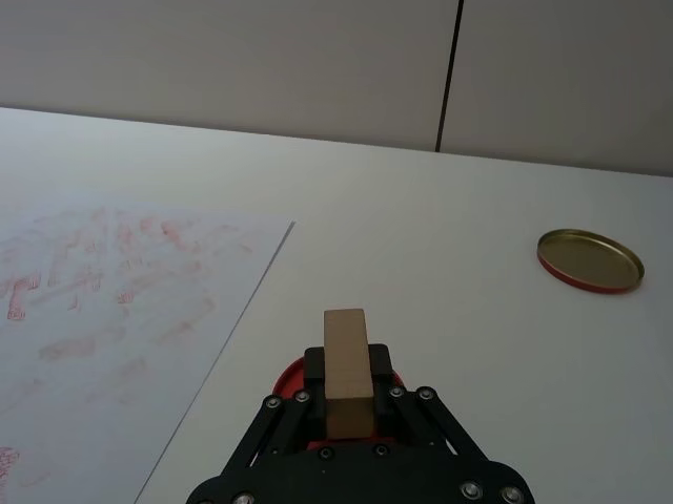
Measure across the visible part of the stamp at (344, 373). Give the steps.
Physical size ~ 1.7 cm
Edges: (324, 374), (370, 373)
Apparent size = sqrt((370 - 324)**2 + (374 - 373)**2) = 46 px
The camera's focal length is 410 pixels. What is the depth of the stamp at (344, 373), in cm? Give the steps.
Depth = focal length * physical size / apparent size = 410 * 1.7 / 46 = 15.2 cm
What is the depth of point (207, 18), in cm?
39.3
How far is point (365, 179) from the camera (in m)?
0.375
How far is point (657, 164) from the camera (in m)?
0.395
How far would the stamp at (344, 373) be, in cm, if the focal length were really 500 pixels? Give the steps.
Depth = focal length * physical size / apparent size = 500 * 1.7 / 46 = 18.5 cm
